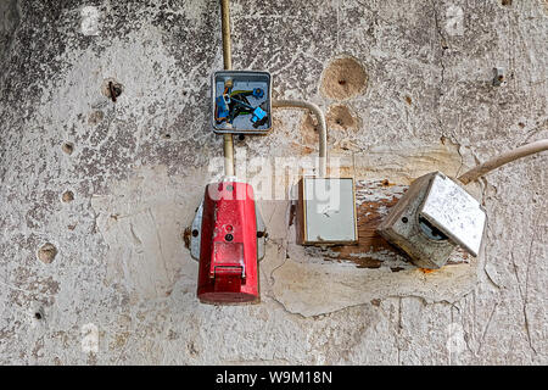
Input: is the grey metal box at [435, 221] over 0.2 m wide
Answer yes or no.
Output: no
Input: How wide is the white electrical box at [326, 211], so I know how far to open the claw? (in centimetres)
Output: 7.9 cm
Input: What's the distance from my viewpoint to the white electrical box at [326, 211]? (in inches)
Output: 37.8 in
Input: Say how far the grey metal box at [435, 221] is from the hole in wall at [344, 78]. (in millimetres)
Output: 262 mm
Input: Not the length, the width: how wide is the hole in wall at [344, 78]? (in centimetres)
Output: 6.5 cm
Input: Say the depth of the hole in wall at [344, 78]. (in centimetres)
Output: 107.6 cm
